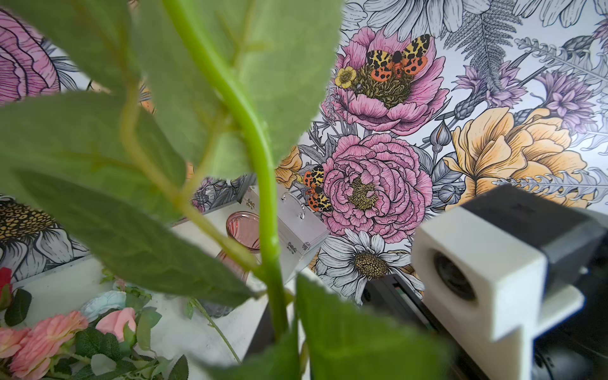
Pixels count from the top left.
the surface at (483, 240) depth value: 72 mm
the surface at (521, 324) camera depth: 72 mm
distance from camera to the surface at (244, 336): 474 mm
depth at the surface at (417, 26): 556 mm
